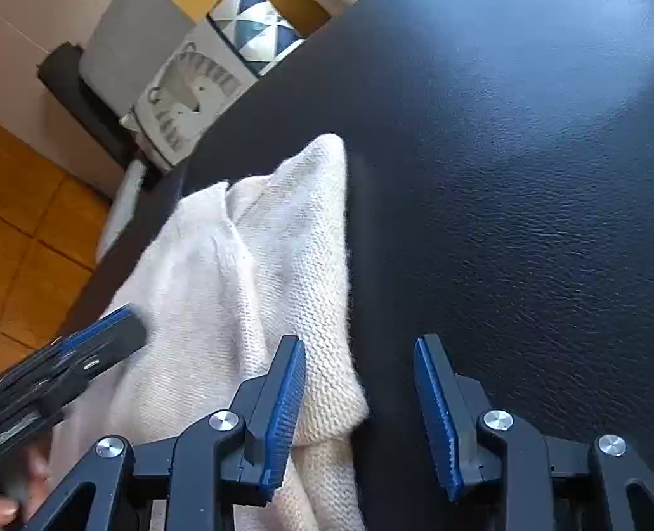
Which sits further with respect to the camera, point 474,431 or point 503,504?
point 474,431

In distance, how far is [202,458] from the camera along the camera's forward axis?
0.211ft

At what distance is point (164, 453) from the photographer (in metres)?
0.068

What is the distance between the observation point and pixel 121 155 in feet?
3.714

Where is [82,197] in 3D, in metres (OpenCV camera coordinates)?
(-0.994, -0.260, 1.338)

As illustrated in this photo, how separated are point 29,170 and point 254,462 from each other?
1.622 meters

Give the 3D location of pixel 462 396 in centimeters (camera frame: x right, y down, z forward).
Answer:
(3.0, 3.0, 8.1)

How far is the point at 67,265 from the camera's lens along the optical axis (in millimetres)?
1157

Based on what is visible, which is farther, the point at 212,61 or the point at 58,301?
the point at 58,301

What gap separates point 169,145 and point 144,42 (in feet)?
1.020

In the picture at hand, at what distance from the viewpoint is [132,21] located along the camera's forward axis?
0.794m

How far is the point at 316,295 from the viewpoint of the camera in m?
0.135

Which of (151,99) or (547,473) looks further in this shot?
(151,99)

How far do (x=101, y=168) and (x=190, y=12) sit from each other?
897mm

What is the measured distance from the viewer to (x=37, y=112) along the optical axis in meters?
1.146

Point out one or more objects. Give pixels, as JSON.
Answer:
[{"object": "bare black table", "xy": [585, 153]}]

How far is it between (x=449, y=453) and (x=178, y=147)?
957mm

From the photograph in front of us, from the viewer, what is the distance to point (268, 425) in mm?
76
